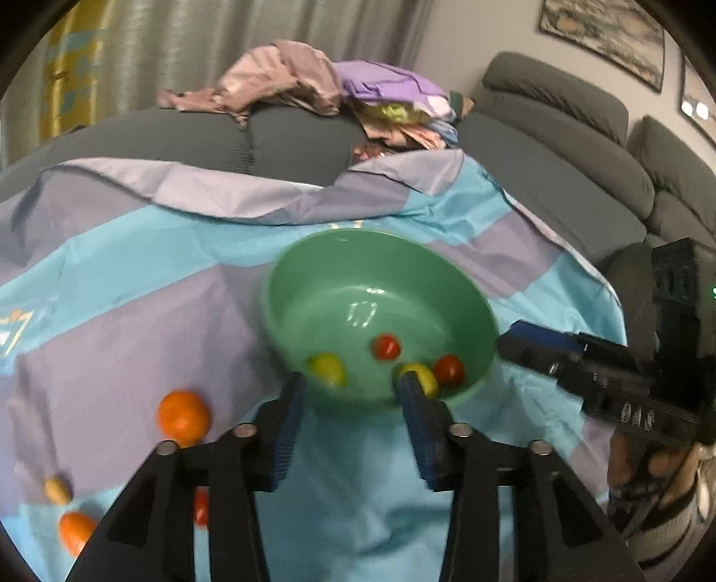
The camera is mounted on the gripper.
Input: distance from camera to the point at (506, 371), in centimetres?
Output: Maybe 28.8 centimetres.
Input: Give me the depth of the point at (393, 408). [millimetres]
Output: Somewhere near 155 millimetres.
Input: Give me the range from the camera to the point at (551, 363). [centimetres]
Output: About 11.6 centimetres from the camera.
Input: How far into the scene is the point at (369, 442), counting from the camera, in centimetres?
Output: Close to 20.3 centimetres.
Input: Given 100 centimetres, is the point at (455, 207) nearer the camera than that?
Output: yes
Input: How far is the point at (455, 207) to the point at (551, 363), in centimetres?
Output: Looks like 52.8 centimetres.
